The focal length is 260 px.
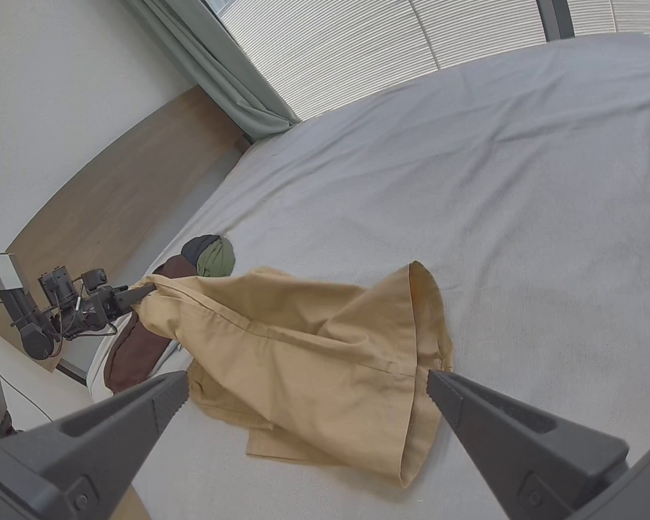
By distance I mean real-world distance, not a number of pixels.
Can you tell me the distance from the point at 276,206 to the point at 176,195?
27.06 inches

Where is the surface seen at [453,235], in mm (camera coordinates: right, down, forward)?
(175, -32, 330)

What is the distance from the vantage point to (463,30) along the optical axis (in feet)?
2.447

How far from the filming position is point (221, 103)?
113.0 cm

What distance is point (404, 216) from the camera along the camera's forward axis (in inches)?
15.96

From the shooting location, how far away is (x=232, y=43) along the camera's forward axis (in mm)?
927

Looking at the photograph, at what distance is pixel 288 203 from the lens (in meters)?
0.648

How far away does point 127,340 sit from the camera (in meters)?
0.542

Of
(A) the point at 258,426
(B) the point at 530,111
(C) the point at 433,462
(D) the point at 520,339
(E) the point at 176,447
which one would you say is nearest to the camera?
(C) the point at 433,462

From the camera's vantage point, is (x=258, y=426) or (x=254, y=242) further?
(x=254, y=242)

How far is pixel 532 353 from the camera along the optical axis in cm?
19.6

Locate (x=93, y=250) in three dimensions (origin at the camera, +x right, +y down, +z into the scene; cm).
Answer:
(-87.6, -2.3, 75.9)

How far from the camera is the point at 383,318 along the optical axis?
268mm

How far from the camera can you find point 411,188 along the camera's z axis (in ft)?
1.440

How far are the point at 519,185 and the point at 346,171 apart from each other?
0.386 metres

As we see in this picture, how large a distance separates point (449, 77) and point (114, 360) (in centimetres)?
132.8

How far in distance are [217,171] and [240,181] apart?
1.137ft

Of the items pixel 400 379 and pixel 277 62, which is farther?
pixel 277 62

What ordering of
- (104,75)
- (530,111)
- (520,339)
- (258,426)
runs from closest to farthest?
(520,339), (258,426), (530,111), (104,75)

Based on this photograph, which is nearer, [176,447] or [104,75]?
[176,447]

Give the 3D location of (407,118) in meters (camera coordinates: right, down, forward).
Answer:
(0.234, -0.387, 0.639)

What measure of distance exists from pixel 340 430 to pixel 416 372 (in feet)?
0.285

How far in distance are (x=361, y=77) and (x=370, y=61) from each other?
91 mm
